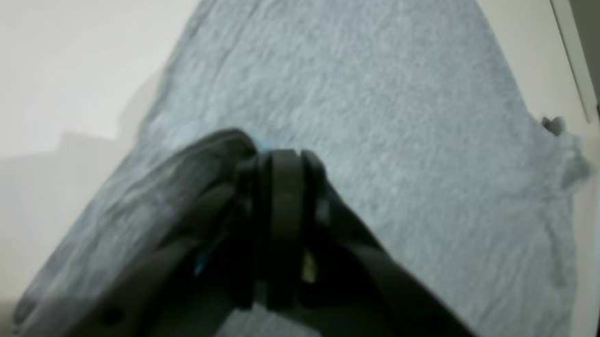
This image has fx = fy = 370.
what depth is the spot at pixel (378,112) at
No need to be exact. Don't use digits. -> two hundred sixty-nine millimetres
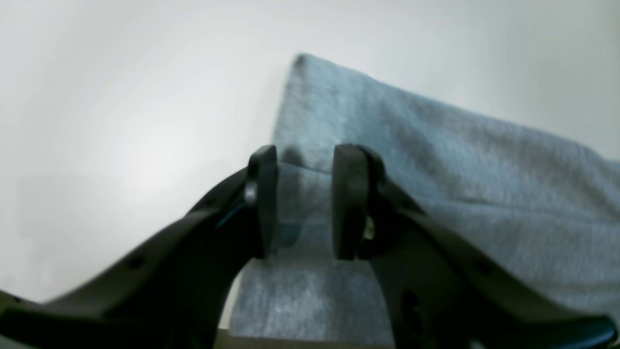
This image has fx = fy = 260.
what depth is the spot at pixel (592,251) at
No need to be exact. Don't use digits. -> one hundred eighty-six millimetres
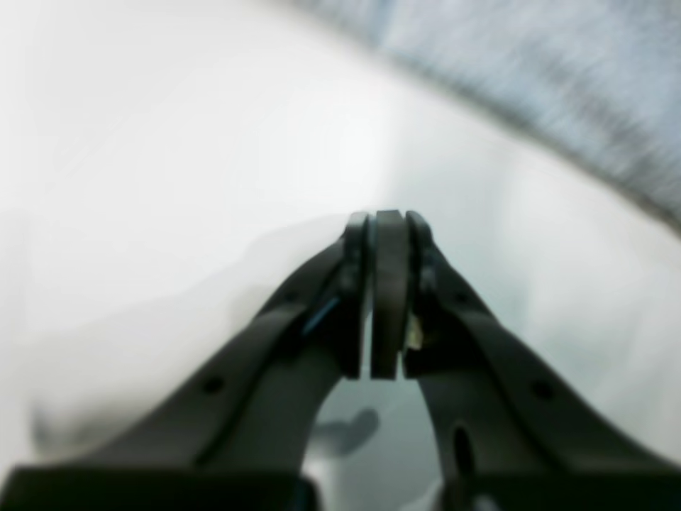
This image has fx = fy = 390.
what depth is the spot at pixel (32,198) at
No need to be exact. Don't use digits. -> one hundred one millimetres
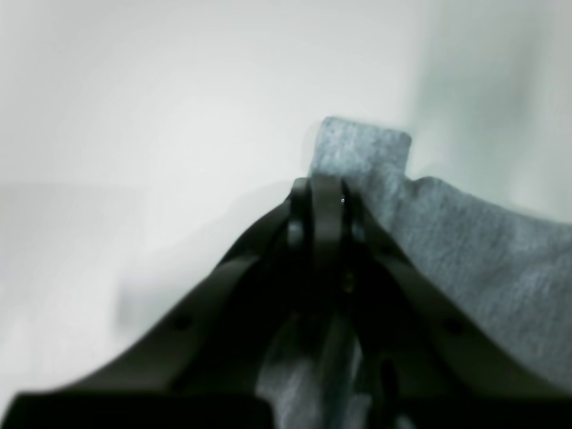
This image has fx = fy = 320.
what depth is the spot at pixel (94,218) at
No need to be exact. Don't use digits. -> one hundred twenty-three millimetres
